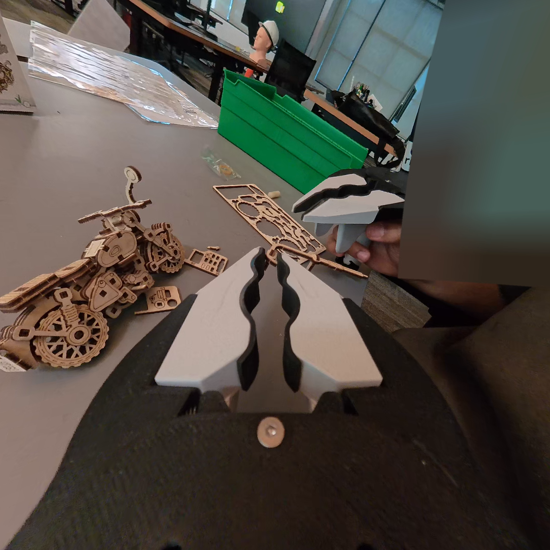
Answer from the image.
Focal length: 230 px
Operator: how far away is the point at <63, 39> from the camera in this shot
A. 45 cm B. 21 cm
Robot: A. 45 cm
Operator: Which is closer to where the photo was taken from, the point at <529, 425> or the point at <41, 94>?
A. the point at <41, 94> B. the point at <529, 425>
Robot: B. the point at <529, 425>
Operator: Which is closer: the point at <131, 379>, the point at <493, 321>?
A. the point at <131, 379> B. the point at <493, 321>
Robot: A. the point at <131, 379>
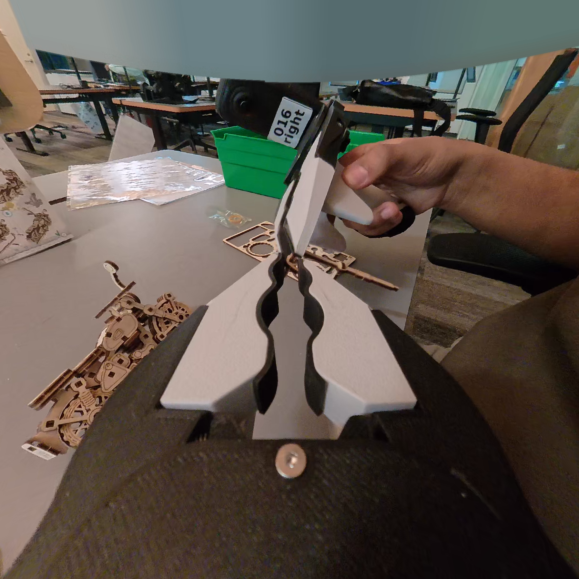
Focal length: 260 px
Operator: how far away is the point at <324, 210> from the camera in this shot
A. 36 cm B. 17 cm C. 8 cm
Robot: B. 17 cm
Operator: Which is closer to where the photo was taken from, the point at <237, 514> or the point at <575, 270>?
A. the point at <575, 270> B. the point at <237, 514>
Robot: B. the point at <237, 514>
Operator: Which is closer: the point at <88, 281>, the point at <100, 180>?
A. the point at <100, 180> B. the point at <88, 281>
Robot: B. the point at <88, 281>
